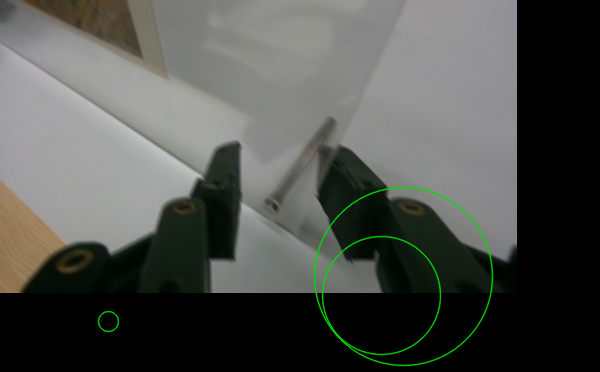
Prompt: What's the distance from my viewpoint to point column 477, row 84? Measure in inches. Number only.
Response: 6

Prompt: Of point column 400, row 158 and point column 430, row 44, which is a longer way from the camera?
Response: point column 430, row 44

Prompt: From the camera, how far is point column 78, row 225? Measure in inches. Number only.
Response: 5

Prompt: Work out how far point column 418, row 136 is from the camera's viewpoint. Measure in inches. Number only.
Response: 6

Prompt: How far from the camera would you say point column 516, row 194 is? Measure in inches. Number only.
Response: 5

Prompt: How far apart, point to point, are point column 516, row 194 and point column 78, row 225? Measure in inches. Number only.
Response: 9

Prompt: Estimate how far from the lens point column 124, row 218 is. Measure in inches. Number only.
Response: 5

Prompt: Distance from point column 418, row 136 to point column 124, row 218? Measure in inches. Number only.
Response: 6

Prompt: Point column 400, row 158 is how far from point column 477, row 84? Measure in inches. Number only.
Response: 3

